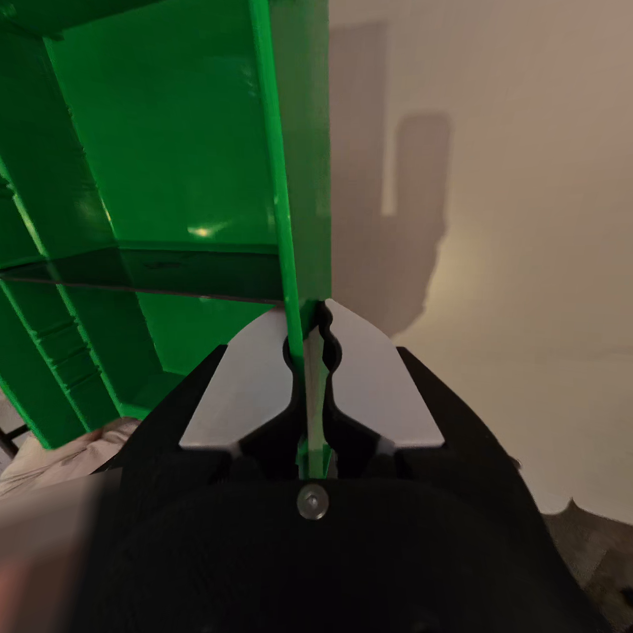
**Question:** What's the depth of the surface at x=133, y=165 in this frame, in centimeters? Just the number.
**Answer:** 17.2

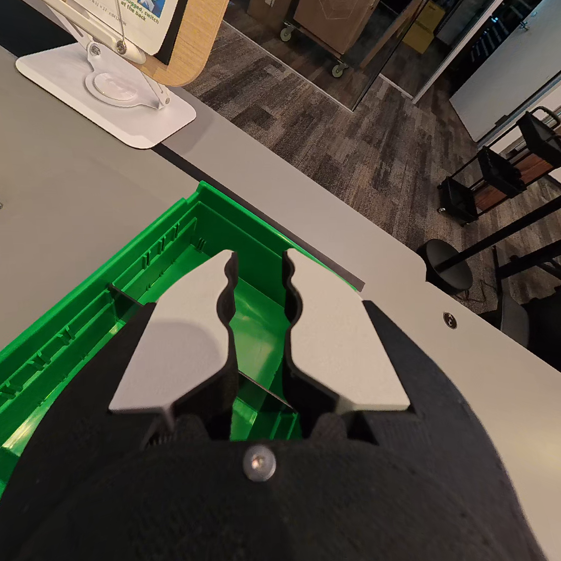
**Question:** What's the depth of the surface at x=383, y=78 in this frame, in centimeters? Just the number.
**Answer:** 322.7

